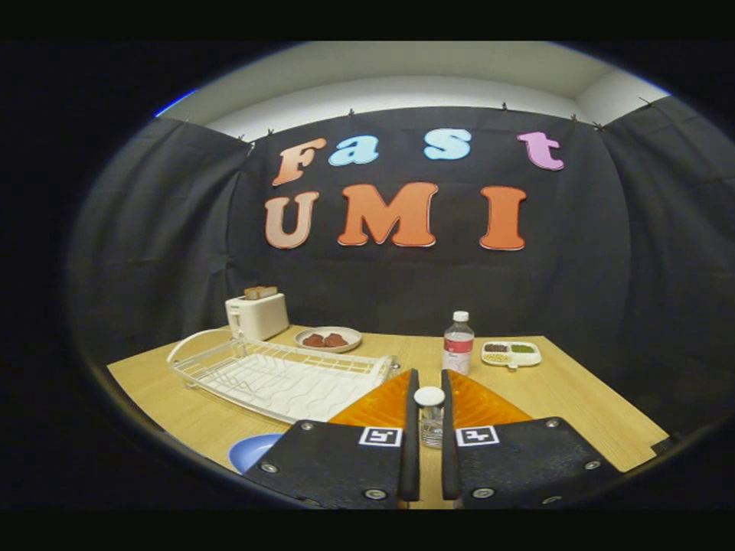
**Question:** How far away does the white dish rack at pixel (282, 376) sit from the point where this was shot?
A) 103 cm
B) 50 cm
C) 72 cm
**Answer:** B

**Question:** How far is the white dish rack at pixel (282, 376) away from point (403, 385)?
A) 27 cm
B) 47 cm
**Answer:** B

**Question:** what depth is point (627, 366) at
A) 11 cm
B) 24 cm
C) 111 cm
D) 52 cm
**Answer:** D

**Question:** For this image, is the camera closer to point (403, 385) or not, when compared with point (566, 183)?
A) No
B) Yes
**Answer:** B

